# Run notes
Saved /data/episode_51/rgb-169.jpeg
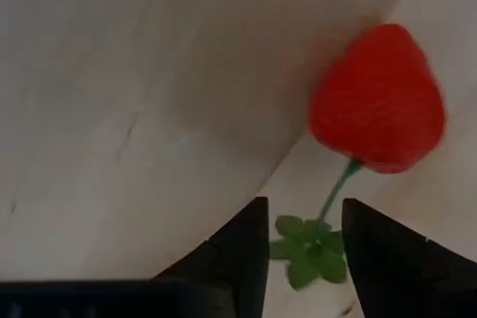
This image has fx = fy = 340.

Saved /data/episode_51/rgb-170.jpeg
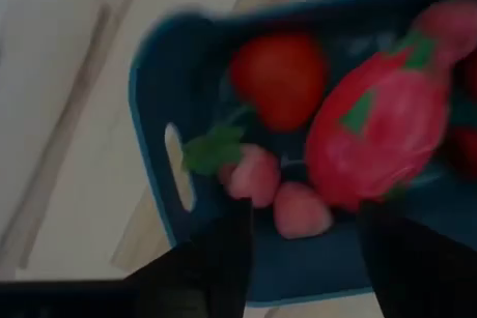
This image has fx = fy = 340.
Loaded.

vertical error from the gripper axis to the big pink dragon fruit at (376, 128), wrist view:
25 mm up
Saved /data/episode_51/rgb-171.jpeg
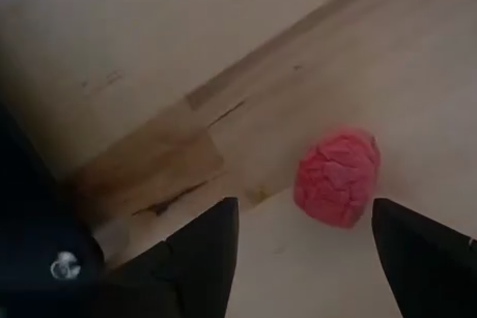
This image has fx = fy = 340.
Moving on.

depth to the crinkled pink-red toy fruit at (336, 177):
107 mm
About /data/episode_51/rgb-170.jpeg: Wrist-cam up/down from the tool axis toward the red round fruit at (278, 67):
up
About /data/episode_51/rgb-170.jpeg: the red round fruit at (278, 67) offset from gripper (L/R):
9 mm left
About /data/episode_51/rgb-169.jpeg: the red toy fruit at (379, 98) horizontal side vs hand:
right
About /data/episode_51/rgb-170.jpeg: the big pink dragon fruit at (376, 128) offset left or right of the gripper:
25 mm right
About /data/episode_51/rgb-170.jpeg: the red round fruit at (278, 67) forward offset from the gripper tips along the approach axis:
32 mm
